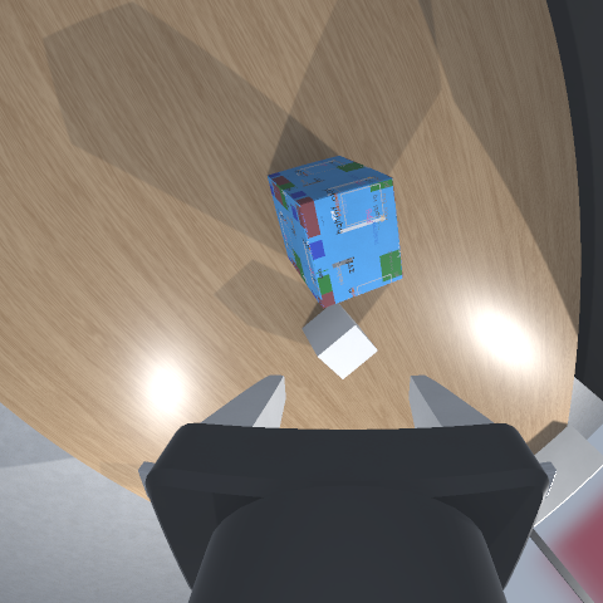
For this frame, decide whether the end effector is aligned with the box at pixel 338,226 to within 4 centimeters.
No.
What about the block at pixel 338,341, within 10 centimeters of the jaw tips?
No.
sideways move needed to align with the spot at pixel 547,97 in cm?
Right by 24.2 centimeters.
